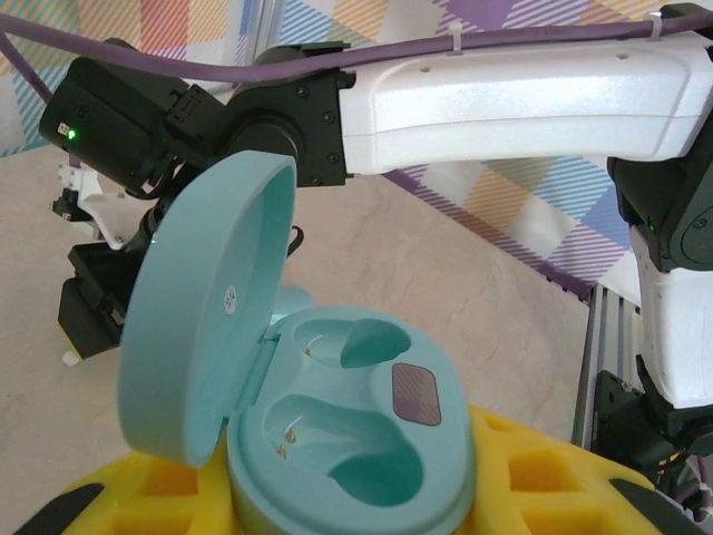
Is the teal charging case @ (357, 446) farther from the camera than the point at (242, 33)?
No
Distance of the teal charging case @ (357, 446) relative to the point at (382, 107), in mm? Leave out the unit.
185
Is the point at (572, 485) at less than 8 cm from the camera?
Yes
